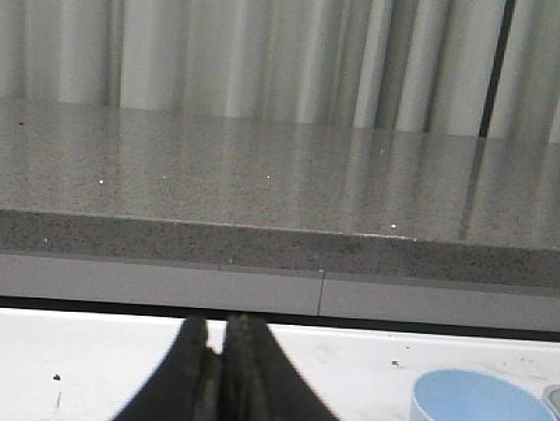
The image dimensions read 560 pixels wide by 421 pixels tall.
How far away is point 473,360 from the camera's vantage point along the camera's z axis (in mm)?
583

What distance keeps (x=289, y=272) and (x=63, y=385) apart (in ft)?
0.736

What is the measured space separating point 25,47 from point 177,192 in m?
0.660

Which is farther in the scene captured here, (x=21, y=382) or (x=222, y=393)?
(x=21, y=382)

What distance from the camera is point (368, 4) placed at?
116.4cm

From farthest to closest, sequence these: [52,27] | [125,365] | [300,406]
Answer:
[52,27], [125,365], [300,406]

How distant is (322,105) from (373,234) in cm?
65.4

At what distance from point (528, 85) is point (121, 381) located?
3.355ft

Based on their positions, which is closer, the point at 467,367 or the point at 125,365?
the point at 125,365

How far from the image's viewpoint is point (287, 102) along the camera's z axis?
3.957 ft

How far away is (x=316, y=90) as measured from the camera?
118.3 centimetres

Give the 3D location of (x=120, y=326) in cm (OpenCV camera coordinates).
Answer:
(-14.4, 10.5, 56.6)

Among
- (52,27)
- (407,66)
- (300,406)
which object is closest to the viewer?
(300,406)

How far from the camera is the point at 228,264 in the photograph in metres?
0.585

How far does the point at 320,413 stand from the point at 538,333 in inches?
24.33

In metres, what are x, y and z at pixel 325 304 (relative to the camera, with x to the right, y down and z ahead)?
(0.043, 0.090, 0.615)

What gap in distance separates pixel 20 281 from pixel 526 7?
0.999 meters

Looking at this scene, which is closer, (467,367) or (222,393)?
(222,393)

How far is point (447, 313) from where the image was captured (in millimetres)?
629

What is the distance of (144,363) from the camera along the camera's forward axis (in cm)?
51.1

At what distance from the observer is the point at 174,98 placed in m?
1.185

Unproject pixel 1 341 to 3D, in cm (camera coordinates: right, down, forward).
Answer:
(-23.2, 10.9, 51.7)

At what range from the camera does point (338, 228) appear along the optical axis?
59.9 centimetres
